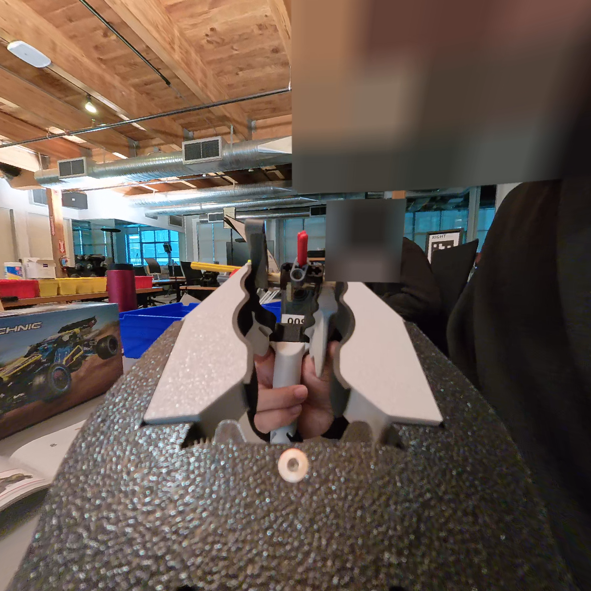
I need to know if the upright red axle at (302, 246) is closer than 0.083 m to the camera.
no

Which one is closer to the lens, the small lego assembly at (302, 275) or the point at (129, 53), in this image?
small lego assembly at (302, 275)

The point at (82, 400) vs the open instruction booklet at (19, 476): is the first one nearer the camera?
no

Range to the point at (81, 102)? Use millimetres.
3669

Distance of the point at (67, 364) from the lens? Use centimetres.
34.7

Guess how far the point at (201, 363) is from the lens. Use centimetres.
7.7

